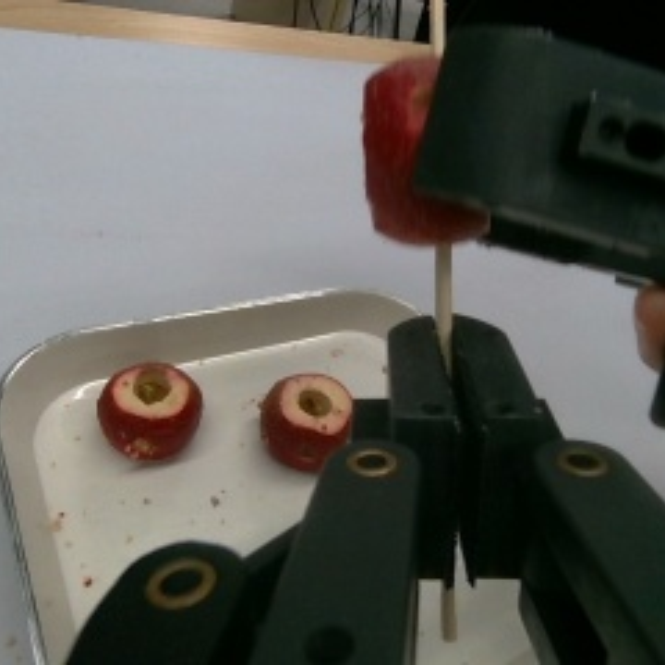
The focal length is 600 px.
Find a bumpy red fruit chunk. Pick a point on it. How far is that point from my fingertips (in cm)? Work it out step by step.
Where the fingertips would meet: pixel (431, 372), depth: about 11.4 cm
Bumpy red fruit chunk: pixel (417, 220), depth: about 9.1 cm
Ahead = object depth - fingertip depth = 9.1 - 11.4 = -2.3 cm
Right of the fingertips: about -0.4 cm
Down from the fingertips: about -2.4 cm
Distance = sqrt(ahead^2 + right^2 + down^2) = sqrt((-2.3)^2 + (-0.4)^2 + (-2.4)^2) = 3.3 cm
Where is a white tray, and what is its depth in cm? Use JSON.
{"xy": [101, 508], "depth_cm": 16.6}
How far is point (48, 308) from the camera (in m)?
0.209
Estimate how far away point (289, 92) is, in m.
0.377
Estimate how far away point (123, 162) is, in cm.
27.7
